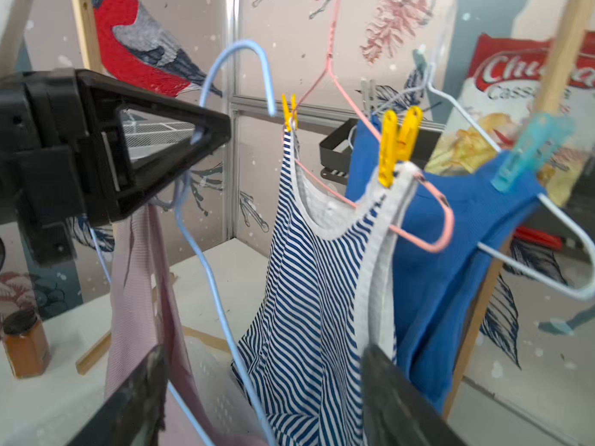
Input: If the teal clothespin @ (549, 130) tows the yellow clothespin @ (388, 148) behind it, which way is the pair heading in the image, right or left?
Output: right
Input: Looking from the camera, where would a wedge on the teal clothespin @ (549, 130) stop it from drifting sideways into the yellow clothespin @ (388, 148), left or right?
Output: left
